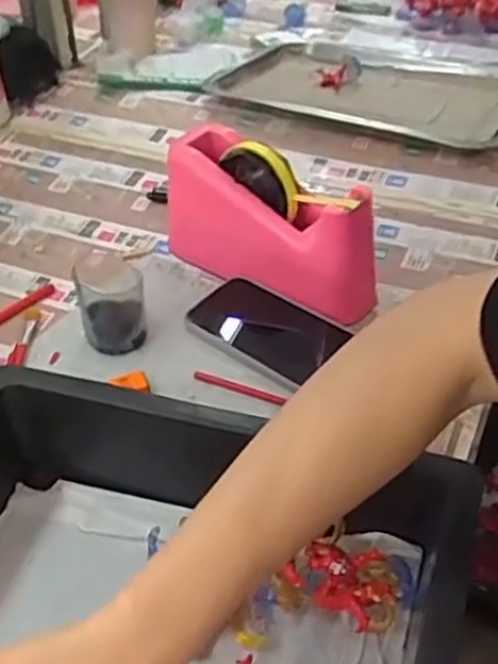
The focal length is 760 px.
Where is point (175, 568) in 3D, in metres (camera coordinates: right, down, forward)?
(-0.033, 0.105, 0.327)

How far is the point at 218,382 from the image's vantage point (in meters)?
0.60

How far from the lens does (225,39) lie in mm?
1151

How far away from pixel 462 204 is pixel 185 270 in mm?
277

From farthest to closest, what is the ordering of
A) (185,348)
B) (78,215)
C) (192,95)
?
1. (192,95)
2. (78,215)
3. (185,348)

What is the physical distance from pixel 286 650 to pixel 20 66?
0.80 m

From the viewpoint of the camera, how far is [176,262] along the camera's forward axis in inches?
28.15

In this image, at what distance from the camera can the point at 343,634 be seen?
17.06 inches

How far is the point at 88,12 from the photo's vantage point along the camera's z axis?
122.7 centimetres

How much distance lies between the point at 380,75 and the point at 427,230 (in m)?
0.35

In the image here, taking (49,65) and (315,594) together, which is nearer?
(315,594)

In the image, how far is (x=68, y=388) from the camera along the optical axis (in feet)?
1.56

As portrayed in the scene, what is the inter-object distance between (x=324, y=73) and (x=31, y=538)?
2.402 ft

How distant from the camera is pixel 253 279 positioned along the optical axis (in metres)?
0.67

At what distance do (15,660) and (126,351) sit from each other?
33.1 cm

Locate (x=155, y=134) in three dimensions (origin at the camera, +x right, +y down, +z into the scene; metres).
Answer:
(-0.109, -0.225, 0.898)

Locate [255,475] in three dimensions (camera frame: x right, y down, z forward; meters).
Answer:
(0.003, 0.063, 0.332)

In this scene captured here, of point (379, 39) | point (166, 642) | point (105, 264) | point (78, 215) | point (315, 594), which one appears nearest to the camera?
point (166, 642)

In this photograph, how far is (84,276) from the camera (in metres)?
0.71

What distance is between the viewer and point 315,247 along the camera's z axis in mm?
627

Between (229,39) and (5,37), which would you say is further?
(229,39)

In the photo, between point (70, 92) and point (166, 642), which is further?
point (70, 92)
